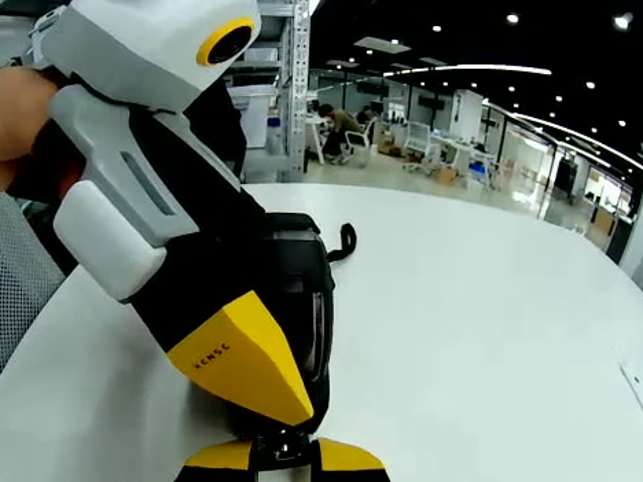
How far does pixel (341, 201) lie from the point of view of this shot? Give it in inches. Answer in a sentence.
Pixel (341, 201) has a depth from the camera of 17.2 in.
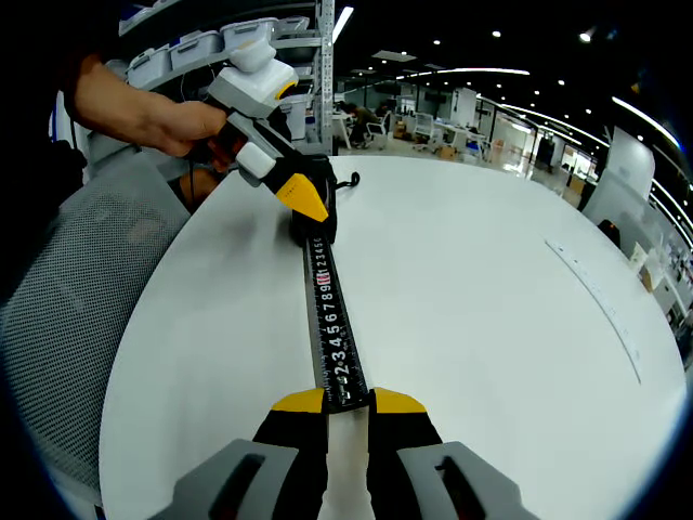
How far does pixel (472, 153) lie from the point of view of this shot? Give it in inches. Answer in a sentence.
Pixel (472, 153) has a depth from the camera of 140.1 in.
